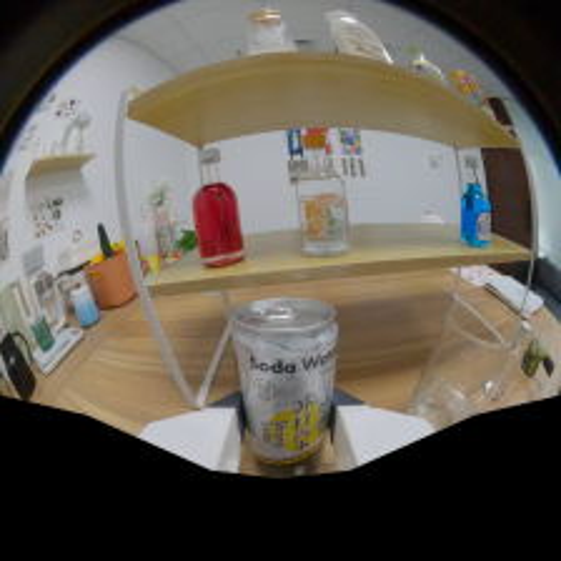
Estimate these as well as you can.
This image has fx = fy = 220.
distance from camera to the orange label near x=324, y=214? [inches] 5.8 in
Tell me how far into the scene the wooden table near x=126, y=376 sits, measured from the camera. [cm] 25.8 cm
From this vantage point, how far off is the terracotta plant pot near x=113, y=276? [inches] 19.2 in
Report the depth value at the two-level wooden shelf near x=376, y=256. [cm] 15.1 cm
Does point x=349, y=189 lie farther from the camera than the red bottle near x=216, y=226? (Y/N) Y
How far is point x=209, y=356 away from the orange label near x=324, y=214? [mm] 269 mm
